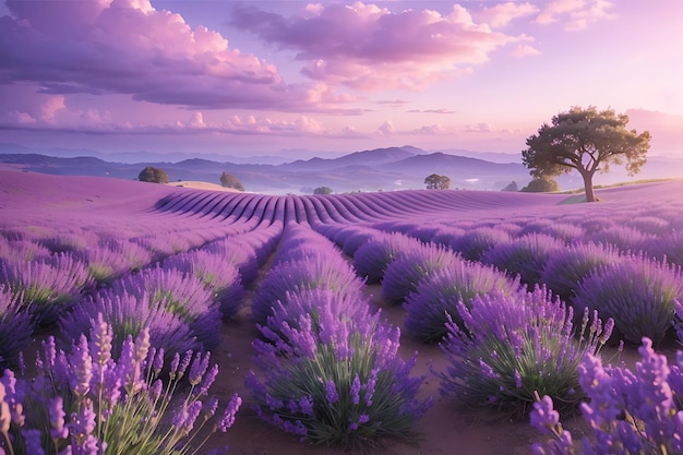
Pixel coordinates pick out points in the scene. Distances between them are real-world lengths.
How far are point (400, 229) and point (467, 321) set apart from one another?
11.6 metres

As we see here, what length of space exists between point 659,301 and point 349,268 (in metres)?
3.63

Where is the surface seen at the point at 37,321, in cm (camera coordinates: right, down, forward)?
(-289, 89, 442)

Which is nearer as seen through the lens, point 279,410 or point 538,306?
point 279,410

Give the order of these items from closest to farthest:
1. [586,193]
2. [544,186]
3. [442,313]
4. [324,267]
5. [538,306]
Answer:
[538,306] → [442,313] → [324,267] → [586,193] → [544,186]

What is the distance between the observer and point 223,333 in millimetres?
4801

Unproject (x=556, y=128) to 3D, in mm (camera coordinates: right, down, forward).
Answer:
(14974, -6900, 32281)

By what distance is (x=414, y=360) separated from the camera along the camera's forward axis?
2752mm

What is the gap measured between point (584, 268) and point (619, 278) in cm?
93

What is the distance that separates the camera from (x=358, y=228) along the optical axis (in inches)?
586

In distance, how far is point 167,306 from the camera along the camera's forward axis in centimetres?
392

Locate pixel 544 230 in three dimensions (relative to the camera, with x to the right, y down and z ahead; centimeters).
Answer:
(377, 6, 862)

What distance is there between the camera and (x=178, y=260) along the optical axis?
6.24 meters

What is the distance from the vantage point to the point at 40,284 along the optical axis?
4.66m

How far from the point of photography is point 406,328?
4.57 meters

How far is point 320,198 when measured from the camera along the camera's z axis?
157ft

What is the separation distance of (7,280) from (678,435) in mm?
5129

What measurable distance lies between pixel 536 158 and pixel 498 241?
28.3 metres

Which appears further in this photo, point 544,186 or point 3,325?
point 544,186

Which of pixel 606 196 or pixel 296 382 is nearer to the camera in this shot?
pixel 296 382

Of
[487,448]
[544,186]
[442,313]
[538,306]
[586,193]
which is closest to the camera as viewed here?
[487,448]

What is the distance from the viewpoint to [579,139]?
3195 cm

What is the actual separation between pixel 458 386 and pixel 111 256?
18.7 feet
